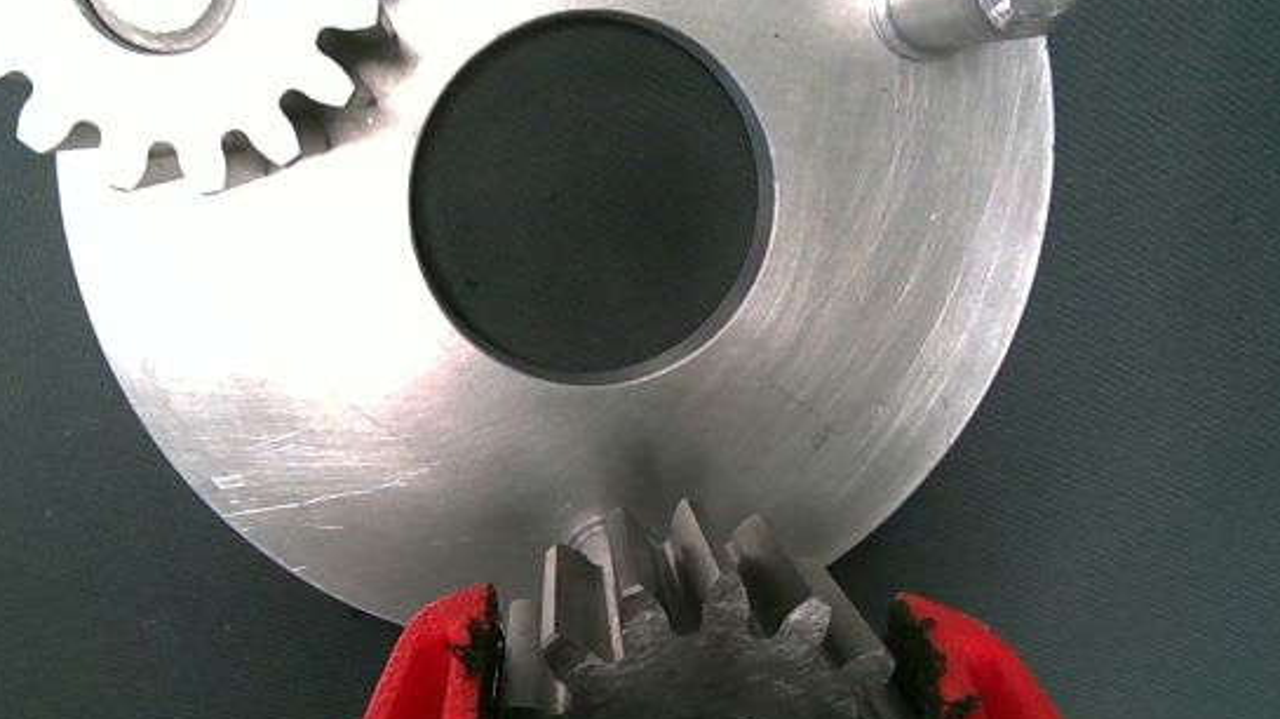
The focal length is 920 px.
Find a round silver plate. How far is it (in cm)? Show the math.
Position in the image: (283, 346)
Edge pixels: (69, 225), (1041, 225)
Apparent size = 1041 - 69 = 972 px
Physical size ≈ 13.7 cm
Distance from the camera = focal length × physical size / apparent size = 920 × 13.7 / 972 = 13.0 cm
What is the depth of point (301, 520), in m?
0.133
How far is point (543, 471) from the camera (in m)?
0.137
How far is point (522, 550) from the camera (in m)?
0.140
